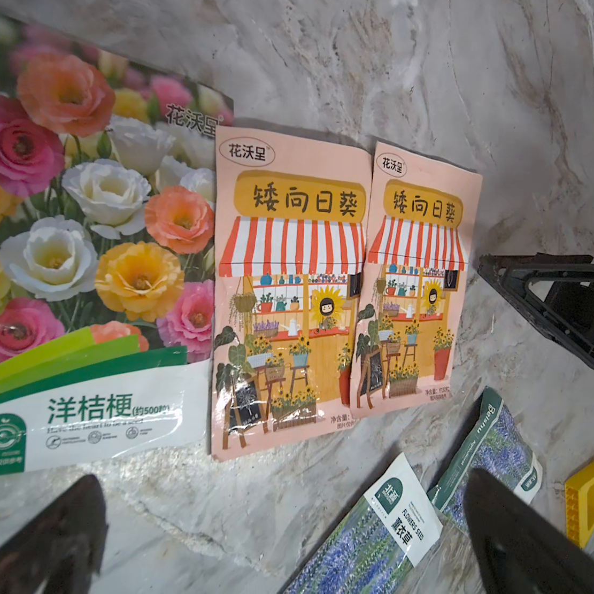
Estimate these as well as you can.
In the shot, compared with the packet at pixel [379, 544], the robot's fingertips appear higher.
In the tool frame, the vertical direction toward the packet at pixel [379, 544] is down.
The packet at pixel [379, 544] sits 0.248 m from the gripper's fingertips.
